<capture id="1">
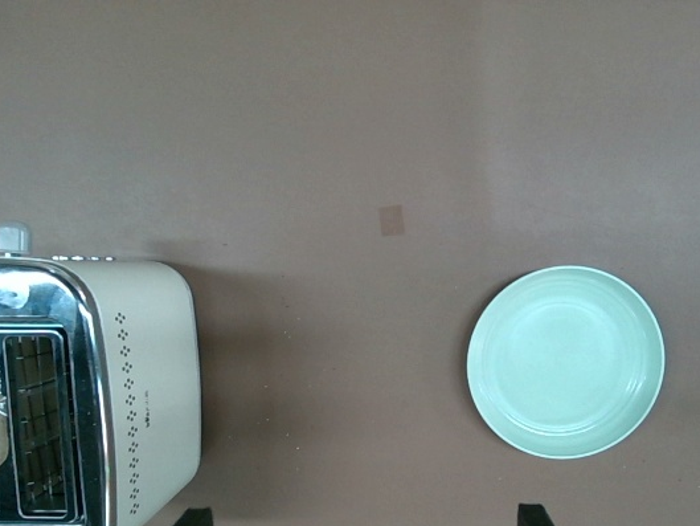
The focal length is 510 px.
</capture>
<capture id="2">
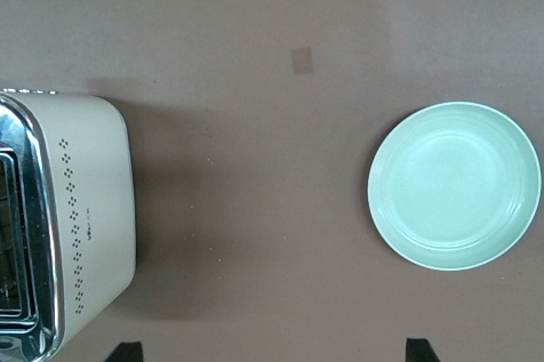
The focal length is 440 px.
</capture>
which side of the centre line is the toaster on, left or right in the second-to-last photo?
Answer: Left.
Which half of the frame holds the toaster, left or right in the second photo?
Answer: Left.
